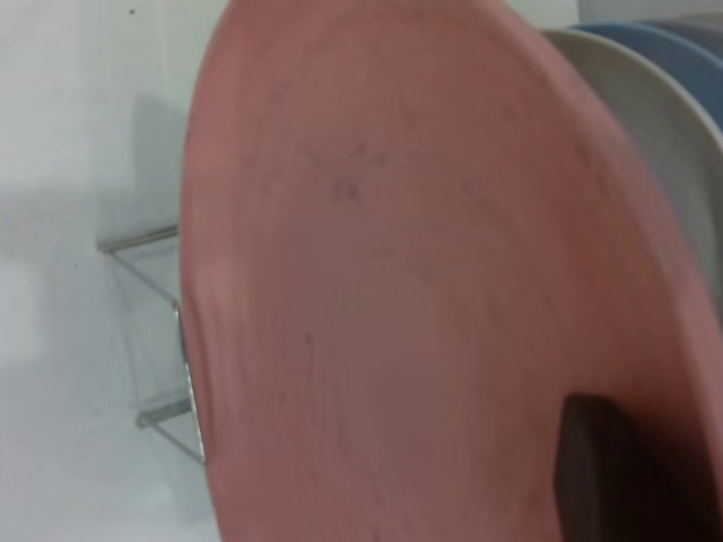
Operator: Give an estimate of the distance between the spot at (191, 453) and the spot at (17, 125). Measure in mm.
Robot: 173
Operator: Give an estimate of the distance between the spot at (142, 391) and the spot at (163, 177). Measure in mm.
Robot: 105
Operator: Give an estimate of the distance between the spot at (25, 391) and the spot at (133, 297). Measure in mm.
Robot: 63
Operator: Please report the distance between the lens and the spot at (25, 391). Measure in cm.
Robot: 31.4
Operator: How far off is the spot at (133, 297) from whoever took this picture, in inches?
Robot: 13.1
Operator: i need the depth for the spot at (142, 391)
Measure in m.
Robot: 0.340
